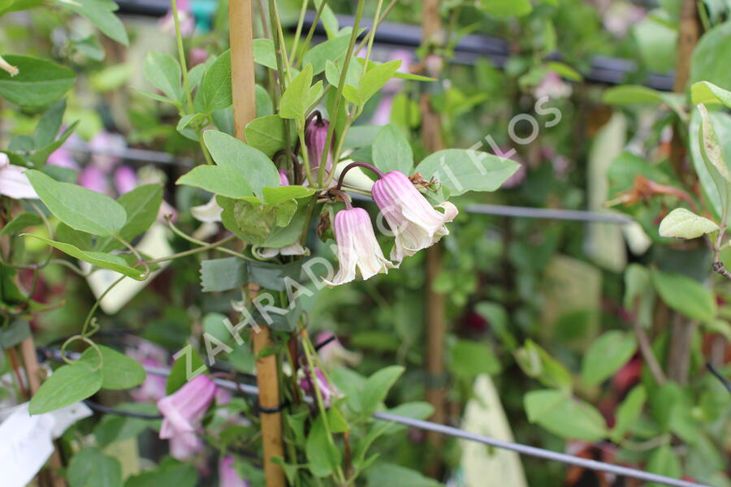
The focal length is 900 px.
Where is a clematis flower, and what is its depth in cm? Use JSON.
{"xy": [410, 214], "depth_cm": 30.2}
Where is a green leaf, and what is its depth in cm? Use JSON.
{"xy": [95, 258], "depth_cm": 30.1}
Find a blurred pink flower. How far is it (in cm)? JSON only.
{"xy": [186, 412], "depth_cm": 36.9}
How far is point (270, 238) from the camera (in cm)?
32.0
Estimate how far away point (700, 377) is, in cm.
51.1
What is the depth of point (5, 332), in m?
0.372
